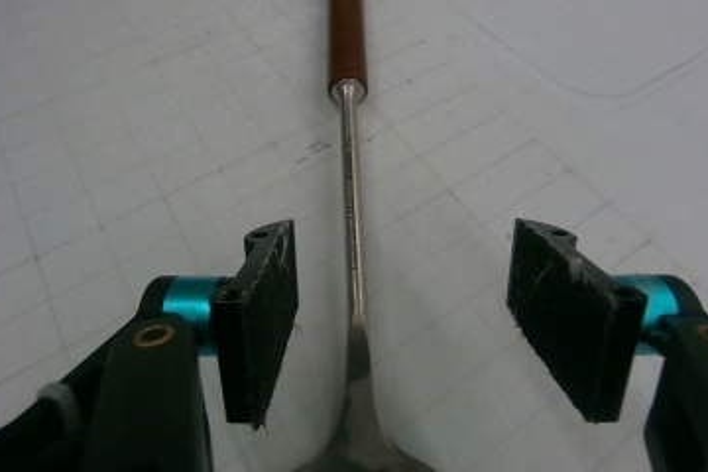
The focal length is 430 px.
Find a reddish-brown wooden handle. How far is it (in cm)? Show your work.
Position in the image: (347, 36)
Edge pixels: (329, 47), (364, 47)
Apparent size = 364 - 329 = 35 px
Physical size: about 1.6 cm
Distance from the camera = focal length * physical size / apparent size = 430 * 1.6 / 35 = 19.7 cm
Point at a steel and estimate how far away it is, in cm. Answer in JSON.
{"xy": [360, 449], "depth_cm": 12.3}
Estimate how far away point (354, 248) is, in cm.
15.2
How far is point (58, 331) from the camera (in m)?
0.141
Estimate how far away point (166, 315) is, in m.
0.073
